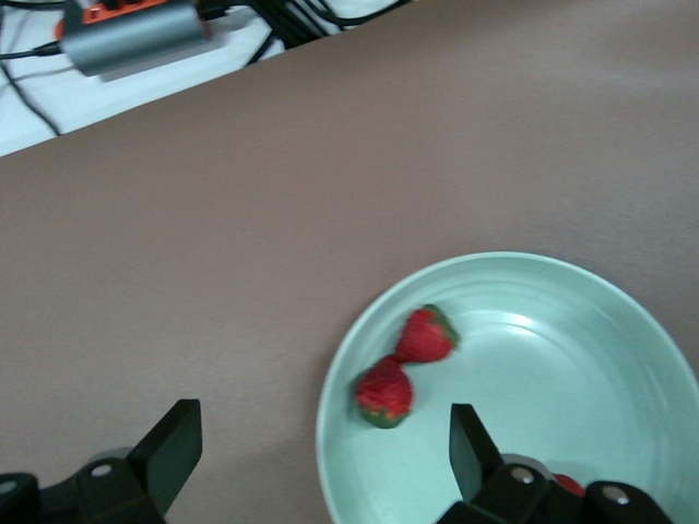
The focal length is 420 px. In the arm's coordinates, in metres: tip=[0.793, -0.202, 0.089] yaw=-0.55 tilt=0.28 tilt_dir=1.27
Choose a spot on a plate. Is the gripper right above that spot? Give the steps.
Plate: at (579, 384)
Where the gripper would land: (344, 402)
Gap right in the image: about 0.132 m
Gap up in the image: about 0.006 m
Image right, in the arm's axes = (cos(yaw), sin(yaw)) = (cos(-0.55), sin(-0.55)) = (0.853, -0.523)
Image up, in the arm's axes = (-sin(yaw), cos(yaw)) = (0.523, 0.853)
Move = gap right * image right + gap up * image up = 0.132 * (0.853, -0.523) + 0.006 * (0.523, 0.853) = (0.116, -0.064) m
New position = tip + move = (0.793, -0.202) + (0.116, -0.064) = (0.909, -0.266) m
Distance to move = sqrt(0.116^2 + (-0.064)^2) = 0.132 m
Lined up (within 0.02 m)? 0.132 >= 0.02, so no
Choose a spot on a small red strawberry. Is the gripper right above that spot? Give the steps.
Small red strawberry: at (384, 388)
Where the gripper would land: (344, 402)
Gap right in the image: about 0.023 m
Gap up in the image: about 0.008 m
Image right, in the arm's axes = (cos(yaw), sin(yaw)) = (cos(-0.55), sin(-0.55)) = (0.853, -0.523)
Image up, in the arm's axes = (-sin(yaw), cos(yaw)) = (0.523, 0.853)
Move = gap right * image right + gap up * image up = 0.023 * (0.853, -0.523) + 0.008 * (0.523, 0.853) = (0.024, -0.005) m
New position = tip + move = (0.793, -0.202) + (0.024, -0.005) = (0.817, -0.207) m
Distance to move = sqrt(0.024^2 + (-0.005)^2) = 0.025 m
Lined up (within 0.02 m)? 0.025 >= 0.02, so no
